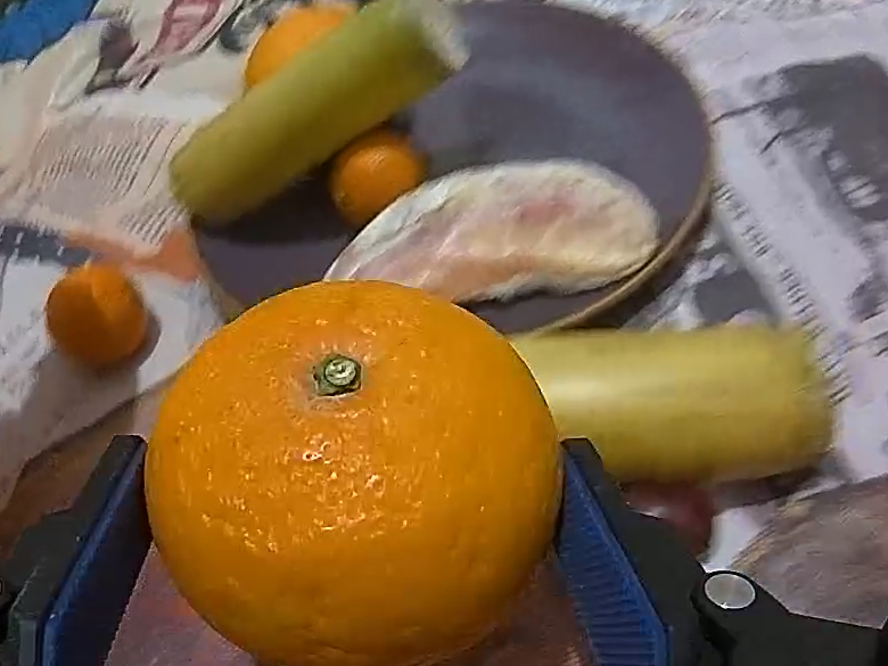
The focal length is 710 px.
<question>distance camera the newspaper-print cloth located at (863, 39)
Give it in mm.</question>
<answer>242mm.</answer>
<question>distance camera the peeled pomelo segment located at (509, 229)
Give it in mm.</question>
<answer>204mm.</answer>
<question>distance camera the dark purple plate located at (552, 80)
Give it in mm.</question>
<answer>267mm.</answer>
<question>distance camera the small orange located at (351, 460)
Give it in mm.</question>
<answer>86mm.</answer>
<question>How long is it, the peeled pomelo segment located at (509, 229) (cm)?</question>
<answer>9.3cm.</answer>
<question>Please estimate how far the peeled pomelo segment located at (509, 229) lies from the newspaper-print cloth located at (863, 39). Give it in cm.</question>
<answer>21.1cm.</answer>
